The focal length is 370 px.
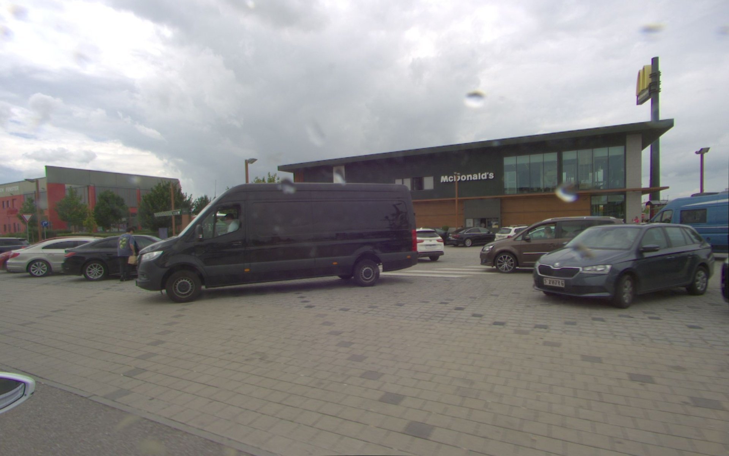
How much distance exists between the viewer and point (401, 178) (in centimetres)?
4305

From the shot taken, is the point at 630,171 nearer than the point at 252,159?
No

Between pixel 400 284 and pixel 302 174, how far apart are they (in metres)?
41.3

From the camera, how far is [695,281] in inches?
292

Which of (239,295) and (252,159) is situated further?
(252,159)

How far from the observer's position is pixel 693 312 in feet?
20.3

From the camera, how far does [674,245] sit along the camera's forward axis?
7285mm

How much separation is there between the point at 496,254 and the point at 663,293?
4.50 metres

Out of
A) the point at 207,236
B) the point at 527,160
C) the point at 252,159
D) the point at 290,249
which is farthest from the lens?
the point at 527,160

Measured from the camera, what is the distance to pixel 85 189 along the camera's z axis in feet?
220

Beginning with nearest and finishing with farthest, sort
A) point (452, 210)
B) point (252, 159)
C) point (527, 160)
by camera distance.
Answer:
point (252, 159) → point (527, 160) → point (452, 210)

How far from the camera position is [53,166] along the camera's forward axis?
6102 centimetres

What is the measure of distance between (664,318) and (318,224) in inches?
273

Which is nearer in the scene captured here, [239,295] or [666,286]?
[666,286]

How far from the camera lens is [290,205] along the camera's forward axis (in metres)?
8.99

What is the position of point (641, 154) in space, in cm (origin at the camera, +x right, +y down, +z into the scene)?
(2414, -672, 3257)

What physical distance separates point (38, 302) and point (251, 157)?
53.4ft

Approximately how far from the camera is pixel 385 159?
42660 mm

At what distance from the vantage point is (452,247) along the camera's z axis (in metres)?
28.8

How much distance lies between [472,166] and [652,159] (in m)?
24.1

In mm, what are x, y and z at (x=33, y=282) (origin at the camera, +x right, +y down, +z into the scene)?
(-10493, 1456, 11795)

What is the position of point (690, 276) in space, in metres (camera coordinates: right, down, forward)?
(6.36, 0.77, 7.27)

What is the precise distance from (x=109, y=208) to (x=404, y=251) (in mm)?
65311
